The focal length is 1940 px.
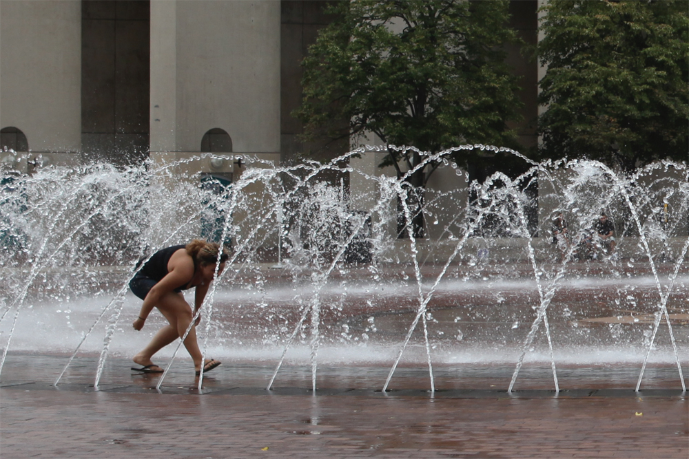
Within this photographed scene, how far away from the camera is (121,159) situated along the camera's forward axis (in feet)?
259

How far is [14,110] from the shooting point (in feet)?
229

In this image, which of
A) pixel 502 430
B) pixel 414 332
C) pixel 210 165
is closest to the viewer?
pixel 502 430

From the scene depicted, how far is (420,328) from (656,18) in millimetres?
37383

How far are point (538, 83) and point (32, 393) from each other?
1937 inches

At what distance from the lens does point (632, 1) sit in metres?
58.8

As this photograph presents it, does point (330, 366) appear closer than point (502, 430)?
No

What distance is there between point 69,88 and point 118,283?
106ft

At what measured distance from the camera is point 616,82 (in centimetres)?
5775

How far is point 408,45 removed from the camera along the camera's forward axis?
184ft

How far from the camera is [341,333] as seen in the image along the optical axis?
2361 centimetres

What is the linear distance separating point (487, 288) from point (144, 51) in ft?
141

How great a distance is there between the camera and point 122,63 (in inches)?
3091

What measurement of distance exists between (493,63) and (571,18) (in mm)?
2886

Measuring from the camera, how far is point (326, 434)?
38.8 ft

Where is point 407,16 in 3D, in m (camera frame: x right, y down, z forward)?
(1.88, -6.36, 57.84)

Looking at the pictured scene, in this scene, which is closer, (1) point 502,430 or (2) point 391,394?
(1) point 502,430

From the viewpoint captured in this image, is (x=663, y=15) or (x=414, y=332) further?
(x=663, y=15)

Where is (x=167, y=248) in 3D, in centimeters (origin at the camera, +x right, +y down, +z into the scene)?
(-163, 18, 1781)

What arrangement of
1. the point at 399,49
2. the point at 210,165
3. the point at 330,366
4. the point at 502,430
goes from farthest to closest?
the point at 210,165 > the point at 399,49 > the point at 330,366 > the point at 502,430

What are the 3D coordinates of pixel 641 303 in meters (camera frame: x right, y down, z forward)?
(4.66, 1.17, 30.45)

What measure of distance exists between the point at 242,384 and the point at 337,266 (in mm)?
34086

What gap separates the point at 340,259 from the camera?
169ft
